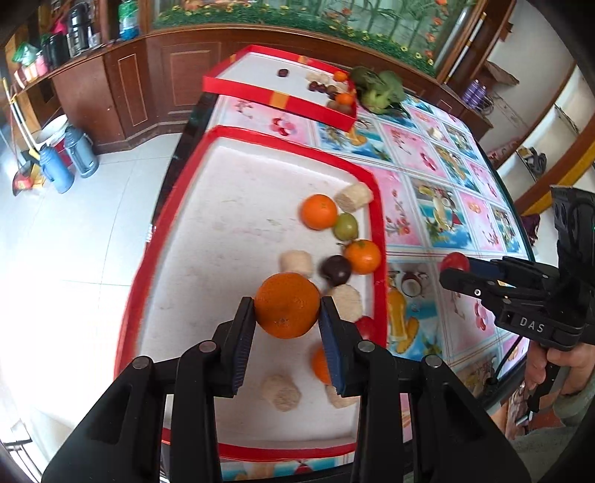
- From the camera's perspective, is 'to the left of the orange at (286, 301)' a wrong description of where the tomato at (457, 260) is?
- Yes
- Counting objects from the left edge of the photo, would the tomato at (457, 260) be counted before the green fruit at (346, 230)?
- No
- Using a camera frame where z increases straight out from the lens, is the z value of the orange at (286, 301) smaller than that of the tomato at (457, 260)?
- Yes
